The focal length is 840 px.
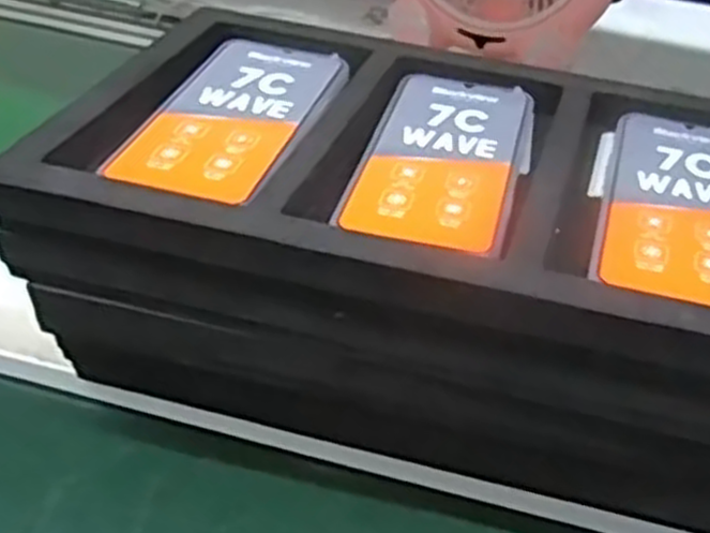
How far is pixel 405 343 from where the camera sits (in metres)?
0.37

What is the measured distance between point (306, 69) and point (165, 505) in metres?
0.26

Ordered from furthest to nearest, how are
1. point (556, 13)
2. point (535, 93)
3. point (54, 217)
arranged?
1. point (556, 13)
2. point (535, 93)
3. point (54, 217)

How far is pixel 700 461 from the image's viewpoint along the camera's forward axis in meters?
0.36

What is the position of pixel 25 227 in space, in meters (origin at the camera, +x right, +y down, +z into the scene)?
(-0.150, -0.017, 0.409)

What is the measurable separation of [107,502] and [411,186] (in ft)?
0.78

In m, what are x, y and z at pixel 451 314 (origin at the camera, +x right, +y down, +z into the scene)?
(0.041, 0.020, 0.350)

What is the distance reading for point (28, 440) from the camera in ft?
1.64

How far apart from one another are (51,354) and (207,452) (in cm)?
11.5

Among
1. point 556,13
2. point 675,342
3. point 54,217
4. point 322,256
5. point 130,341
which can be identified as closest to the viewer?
point 675,342

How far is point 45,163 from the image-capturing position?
1.315 feet

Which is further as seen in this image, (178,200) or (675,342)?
(178,200)

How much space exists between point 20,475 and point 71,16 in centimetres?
68.3

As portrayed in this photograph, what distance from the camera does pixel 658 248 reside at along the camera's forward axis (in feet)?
1.21

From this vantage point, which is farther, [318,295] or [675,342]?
[318,295]

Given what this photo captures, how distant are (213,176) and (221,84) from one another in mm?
93

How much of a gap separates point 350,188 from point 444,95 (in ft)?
0.35

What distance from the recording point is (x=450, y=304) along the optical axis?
1.137ft

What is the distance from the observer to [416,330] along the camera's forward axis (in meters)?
0.36

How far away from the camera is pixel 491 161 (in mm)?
431

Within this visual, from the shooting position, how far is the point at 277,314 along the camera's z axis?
1.258 ft

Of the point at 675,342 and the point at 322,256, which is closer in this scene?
the point at 675,342

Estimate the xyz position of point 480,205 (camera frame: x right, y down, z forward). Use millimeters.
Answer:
(60, -29, 399)
